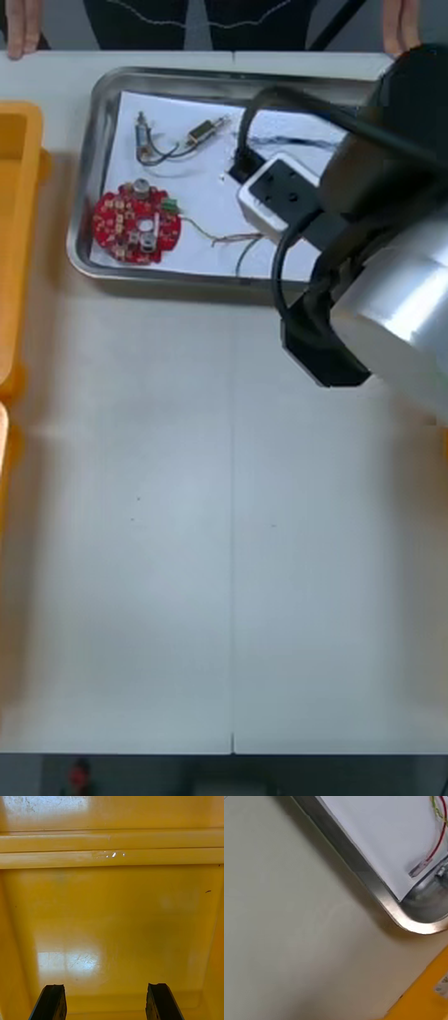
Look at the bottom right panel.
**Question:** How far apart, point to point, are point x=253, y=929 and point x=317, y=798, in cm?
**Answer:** About 10.5cm.

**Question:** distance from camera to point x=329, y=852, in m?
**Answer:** 0.261m or so.

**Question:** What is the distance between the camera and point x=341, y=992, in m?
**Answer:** Somewhere near 0.285m.

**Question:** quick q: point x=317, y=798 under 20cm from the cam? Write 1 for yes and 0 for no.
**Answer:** 0

